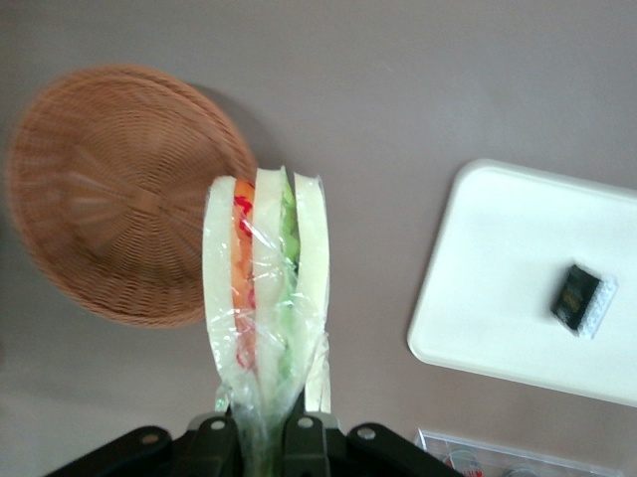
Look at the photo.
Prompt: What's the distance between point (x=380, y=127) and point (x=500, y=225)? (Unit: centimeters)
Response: 18.5 cm

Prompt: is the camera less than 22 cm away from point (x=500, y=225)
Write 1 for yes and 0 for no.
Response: 0

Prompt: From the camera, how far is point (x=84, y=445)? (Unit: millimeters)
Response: 595 mm

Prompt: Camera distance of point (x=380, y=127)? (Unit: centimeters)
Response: 44.0 cm

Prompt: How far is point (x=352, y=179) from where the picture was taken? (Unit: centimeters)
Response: 45.8 cm

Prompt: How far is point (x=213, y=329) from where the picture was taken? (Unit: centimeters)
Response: 13.7 cm

